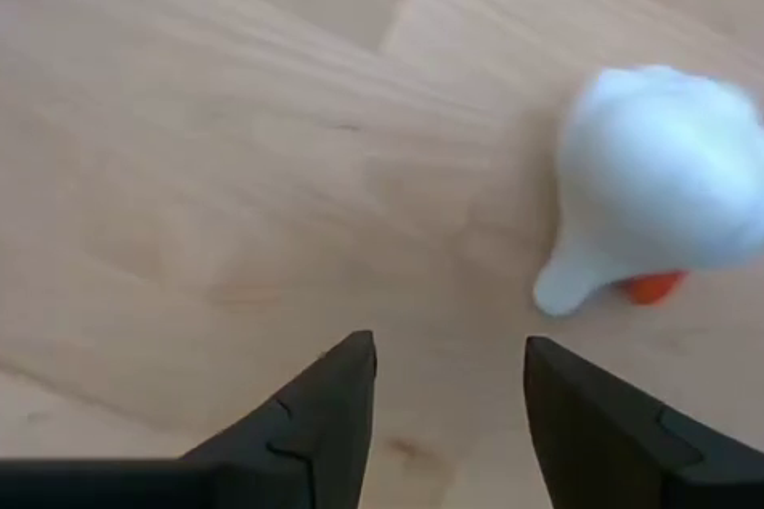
What is the up/down distance the TCP must travel in the tool frame to align with the garlic bulb? Reply in plain English.
To bring the jaws onto the garlic bulb vertically in the wrist view, the gripper should travel 34 mm up.

Along the approach axis only, how far from the fingertips to the garlic bulb? Reply in plain English.
The along-axis distance from the fingertips to the garlic bulb works out to 13 mm.

So is the garlic bulb left of the fingers, or right of them? Reply in plain English.
Aligning the TCP with the garlic bulb requires a shift to the right.

